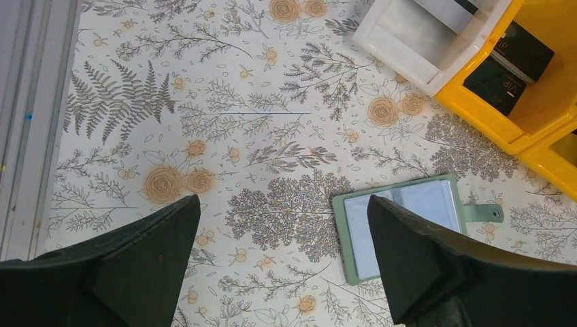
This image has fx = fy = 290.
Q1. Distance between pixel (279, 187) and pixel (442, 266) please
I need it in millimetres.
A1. 271 millimetres

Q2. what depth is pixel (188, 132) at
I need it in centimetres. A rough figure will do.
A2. 34 centimetres

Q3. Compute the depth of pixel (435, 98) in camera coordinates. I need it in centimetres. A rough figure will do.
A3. 38 centimetres

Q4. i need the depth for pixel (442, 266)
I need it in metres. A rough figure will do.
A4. 0.08 metres

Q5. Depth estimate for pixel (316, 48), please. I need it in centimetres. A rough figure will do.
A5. 37 centimetres

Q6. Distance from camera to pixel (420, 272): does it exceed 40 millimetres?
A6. yes

